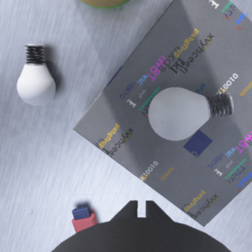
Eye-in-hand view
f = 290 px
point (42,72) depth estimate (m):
0.205
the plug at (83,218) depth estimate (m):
0.253
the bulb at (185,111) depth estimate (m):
0.154
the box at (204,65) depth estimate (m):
0.175
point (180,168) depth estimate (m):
0.196
